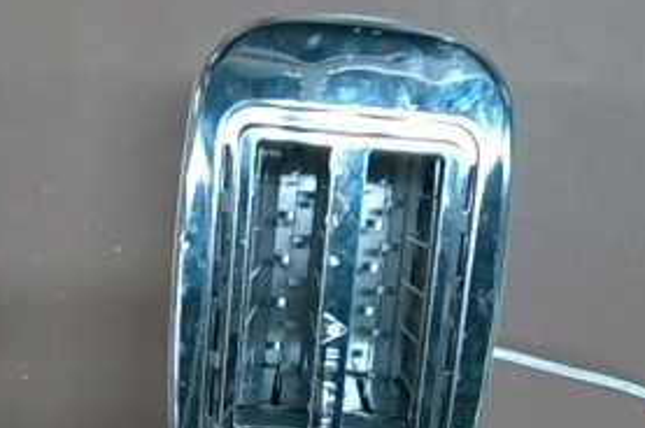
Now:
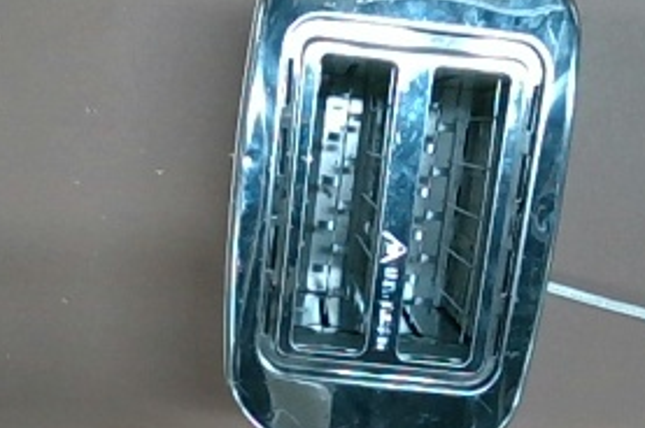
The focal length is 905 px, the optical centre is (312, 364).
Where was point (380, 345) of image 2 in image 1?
[324, 425]
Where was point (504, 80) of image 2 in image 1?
[440, 160]
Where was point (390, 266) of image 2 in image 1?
[331, 346]
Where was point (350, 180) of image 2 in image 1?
[306, 254]
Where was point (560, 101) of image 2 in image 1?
[494, 181]
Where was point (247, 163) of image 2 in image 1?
[186, 248]
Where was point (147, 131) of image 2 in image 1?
[105, 209]
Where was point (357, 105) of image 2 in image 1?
[309, 182]
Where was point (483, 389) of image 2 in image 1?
out of view
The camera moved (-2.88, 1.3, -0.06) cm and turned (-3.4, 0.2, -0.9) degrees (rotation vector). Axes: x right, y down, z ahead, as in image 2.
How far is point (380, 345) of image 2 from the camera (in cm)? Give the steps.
Match in image 1: (324, 425)
Lens distortion: small
With the camera's turn undone = (324, 425) rotated by (3.4, -0.2, 0.9) degrees = (320, 371)
Shift in x = 320 - 380 = -60 px
Pixels from centre = 320 - 312 = 8 px
Depth = (focal length × move right - pixels from centre × move ahead) / shift = (905 × (-2.88) - 8 × (-0.06)) / (-60) = (-2606.4 - (-0.48)) / (-60) = -2605.92 / (-60) = 43.4 cm
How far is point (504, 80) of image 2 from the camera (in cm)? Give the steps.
Match in image 1: (440, 160)
Lens distortion: small
With the camera's turn undone = (440, 160) rotated by (3.4, -0.2, 0.9) degrees = (442, 105)
Shift in x = 442 - 504 = -62 px
Pixels from centre = 442 - 312 = 130 px
Depth = (focal length × move right - pixels from centre × move ahead) / shift = (905 × (-2.88) - 130 × (-0.06)) / (-62) = (-2606.4 - (-7.8)) / (-62) = -2598.6 / (-62) = 41.9 cm
